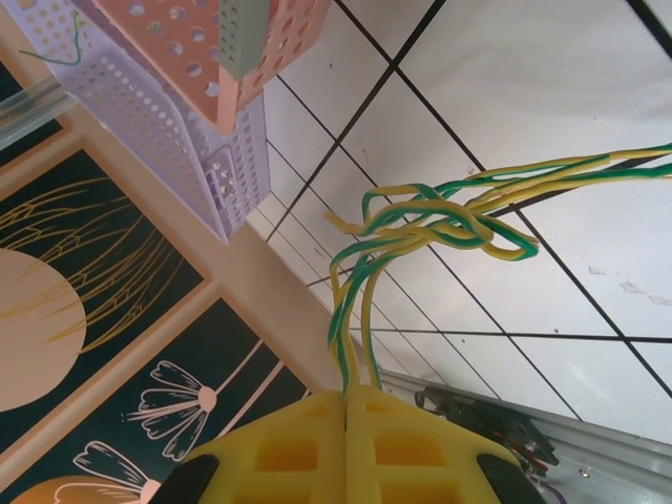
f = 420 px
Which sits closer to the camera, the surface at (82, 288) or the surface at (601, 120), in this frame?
surface at (601, 120)
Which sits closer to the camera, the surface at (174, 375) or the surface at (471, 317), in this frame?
surface at (471, 317)
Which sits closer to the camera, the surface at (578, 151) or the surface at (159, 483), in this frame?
surface at (578, 151)
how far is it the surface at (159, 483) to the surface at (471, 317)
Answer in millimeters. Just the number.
607
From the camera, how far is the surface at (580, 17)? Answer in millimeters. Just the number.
141
